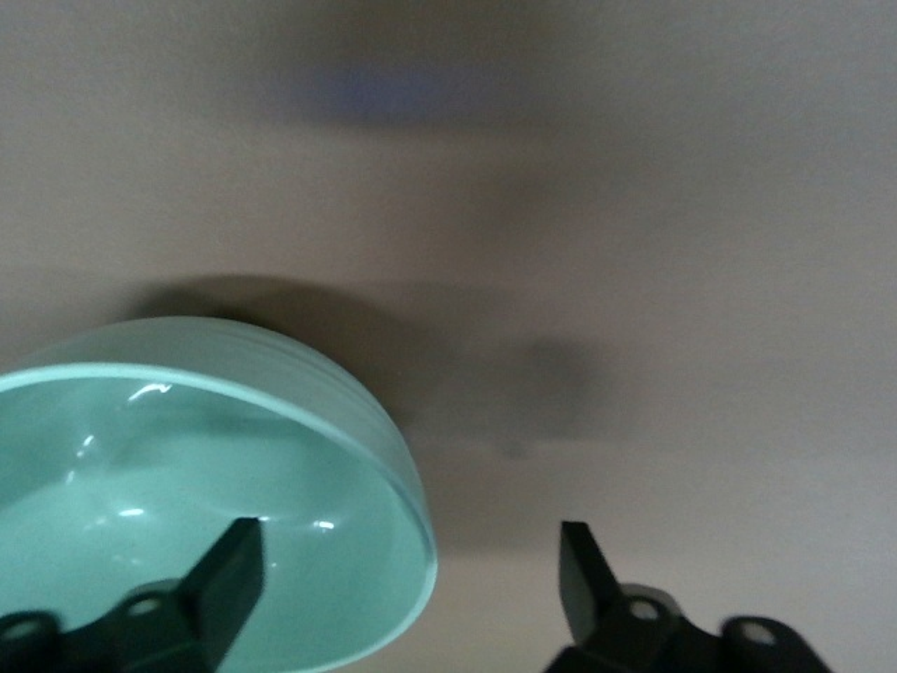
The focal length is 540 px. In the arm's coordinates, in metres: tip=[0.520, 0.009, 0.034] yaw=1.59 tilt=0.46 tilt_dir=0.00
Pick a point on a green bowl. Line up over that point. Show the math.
Green bowl: pixel (154, 431)
Going straight down, the gripper lands at: (416, 536)
Gap right in the image ≈ -0.092 m
Gap up in the image ≈ 0.014 m
Image right, in the arm's axes = (cos(yaw), sin(yaw)) = (cos(1.59), sin(1.59)) = (-0.019, 1.000)
Image up, in the arm's axes = (-sin(yaw), cos(yaw)) = (-1.000, -0.019)
Move = gap right × image right + gap up × image up = -0.092 × (-0.019, 1.000) + 0.014 × (-1.000, -0.019) = (-0.012, -0.092) m
New position = tip + move = (0.520, 0.009) + (-0.012, -0.092) = (0.508, -0.083) m
Distance to move = √((-0.012)² + (-0.092)²) = 0.093 m
Lined up before the move (within 0.02 m)? 0.093 ≥ 0.02, so no
